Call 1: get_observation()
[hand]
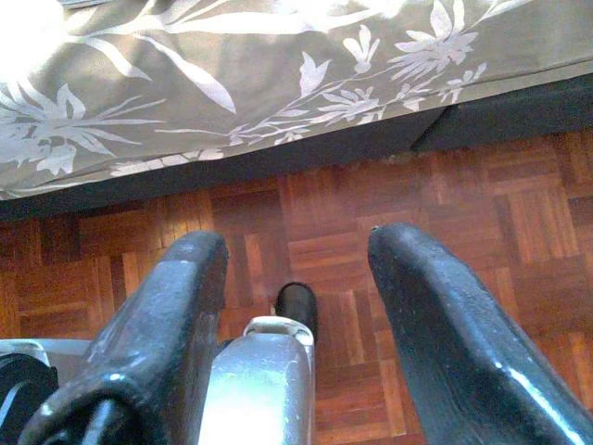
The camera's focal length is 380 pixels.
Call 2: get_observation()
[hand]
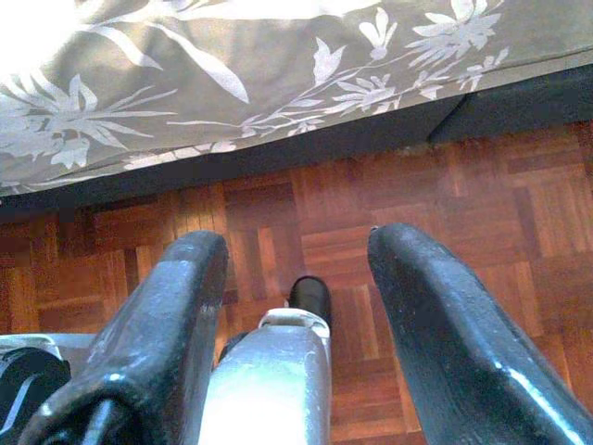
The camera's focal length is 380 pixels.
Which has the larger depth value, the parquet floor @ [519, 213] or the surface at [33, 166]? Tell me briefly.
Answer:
That's the parquet floor @ [519, 213].
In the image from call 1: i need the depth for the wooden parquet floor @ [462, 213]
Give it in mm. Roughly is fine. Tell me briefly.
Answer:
The camera is 696 millimetres from the wooden parquet floor @ [462, 213].
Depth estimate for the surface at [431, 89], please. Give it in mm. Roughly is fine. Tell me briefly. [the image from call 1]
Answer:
The depth is 401 millimetres.
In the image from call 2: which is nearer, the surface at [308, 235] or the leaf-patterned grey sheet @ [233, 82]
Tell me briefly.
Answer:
The nearer one is the leaf-patterned grey sheet @ [233, 82].
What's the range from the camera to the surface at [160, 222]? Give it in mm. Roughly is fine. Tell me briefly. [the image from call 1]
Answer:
I'd estimate 721 millimetres.
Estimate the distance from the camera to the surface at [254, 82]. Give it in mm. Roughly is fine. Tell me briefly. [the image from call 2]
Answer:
I'd say 332 millimetres.
